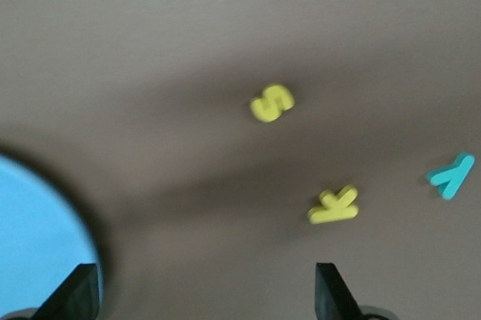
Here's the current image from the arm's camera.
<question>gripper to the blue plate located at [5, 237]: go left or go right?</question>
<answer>left</answer>
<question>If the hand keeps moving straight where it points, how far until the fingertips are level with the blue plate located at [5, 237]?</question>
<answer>9.2 cm</answer>
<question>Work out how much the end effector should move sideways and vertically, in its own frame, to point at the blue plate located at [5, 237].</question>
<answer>left: 14.9 cm; down: 2.0 cm</answer>
